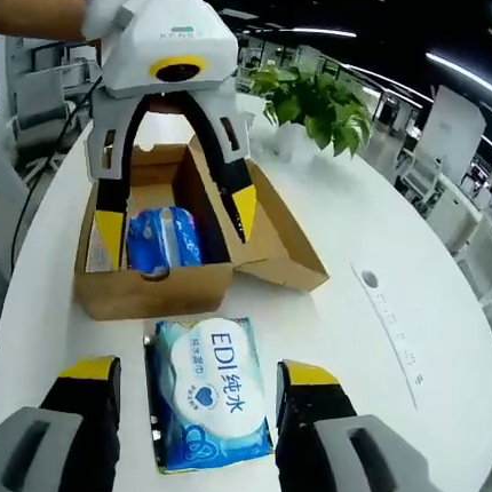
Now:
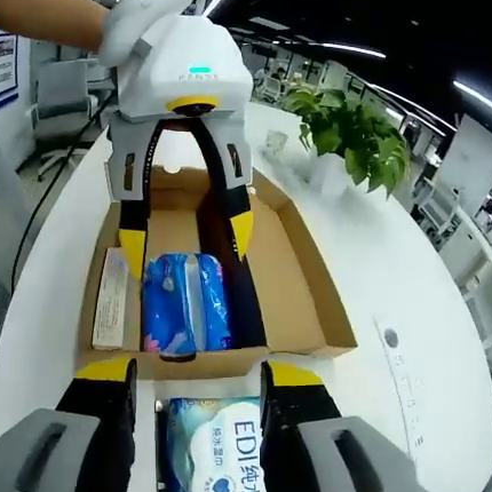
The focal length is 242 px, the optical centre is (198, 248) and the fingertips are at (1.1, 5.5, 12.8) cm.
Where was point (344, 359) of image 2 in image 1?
[321, 294]
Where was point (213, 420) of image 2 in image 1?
[191, 332]
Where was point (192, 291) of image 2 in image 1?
[168, 236]
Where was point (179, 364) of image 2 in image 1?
[157, 283]
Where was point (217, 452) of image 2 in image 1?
[197, 360]
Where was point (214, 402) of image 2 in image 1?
[192, 319]
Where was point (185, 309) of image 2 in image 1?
[162, 247]
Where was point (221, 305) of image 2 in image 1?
[194, 245]
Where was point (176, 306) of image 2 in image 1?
[154, 246]
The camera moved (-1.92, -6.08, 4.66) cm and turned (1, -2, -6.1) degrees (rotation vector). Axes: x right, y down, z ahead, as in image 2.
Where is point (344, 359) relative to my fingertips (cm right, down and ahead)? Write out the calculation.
In image 1: (321, 294)
Lens distortion: too large to triangulate
Estimated depth ≈ 27.5 cm
Right of the camera ≈ 21.1 cm
Down from the camera ≈ 16.0 cm
Offset = (right, down, depth) − fingertips = (21.1, 16.0, 27.5) − (1.1, 5.5, 12.8) = (20.0, 10.5, 14.7) cm
Between the fingers? no
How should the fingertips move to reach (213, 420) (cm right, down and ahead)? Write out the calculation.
In image 1: (191, 332)
Lens distortion: too large to triangulate
Estimated depth ≈ 15.9 cm
Right of the camera ≈ 1.2 cm
Down from the camera ≈ 13.8 cm
Offset = (right, down, depth) − fingertips = (1.2, 13.8, 15.9) − (1.1, 5.5, 12.8) = (0.1, 8.3, 3.1) cm
Between the fingers? no
